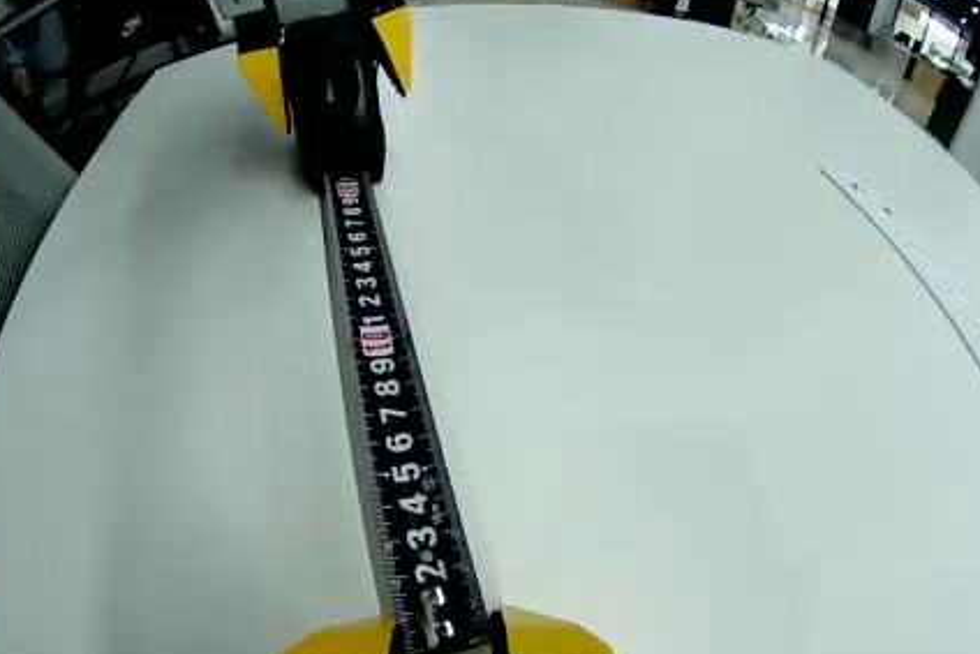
Question: Determine the physical width of the black tape measure. Measure in cm.
Answer: 2.5

